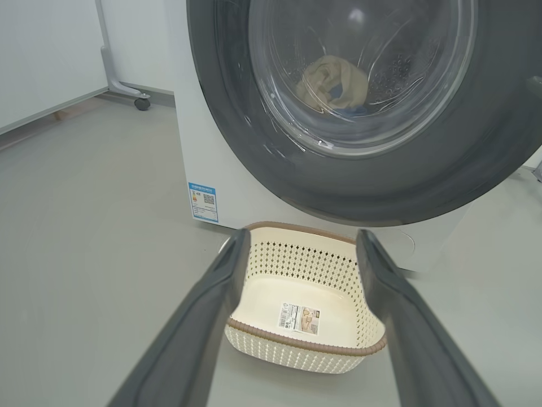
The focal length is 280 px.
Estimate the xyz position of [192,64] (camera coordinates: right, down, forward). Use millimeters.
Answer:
(-128, -228, 455)

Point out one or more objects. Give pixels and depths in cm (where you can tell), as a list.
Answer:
- blue energy sticker (204, 201): 65.2 cm
- clothes (333, 82)

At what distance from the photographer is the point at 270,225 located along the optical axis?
1.758ft

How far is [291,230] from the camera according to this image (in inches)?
21.06

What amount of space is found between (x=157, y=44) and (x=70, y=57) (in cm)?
30.4

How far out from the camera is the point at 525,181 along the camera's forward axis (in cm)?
102.1

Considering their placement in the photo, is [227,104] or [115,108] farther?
[115,108]

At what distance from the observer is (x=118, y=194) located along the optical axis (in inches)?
31.36

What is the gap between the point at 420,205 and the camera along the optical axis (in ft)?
1.326

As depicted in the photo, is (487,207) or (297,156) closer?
(297,156)

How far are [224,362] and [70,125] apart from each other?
42.71 inches

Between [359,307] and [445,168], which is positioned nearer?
[445,168]

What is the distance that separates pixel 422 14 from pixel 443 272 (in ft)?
1.847

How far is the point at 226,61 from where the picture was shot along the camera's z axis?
0.423m

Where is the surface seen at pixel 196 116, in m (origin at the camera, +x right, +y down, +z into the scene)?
(-0.135, -0.159, 0.513)

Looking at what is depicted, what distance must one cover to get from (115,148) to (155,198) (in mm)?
333

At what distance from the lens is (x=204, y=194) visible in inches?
25.00

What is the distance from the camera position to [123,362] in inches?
18.40
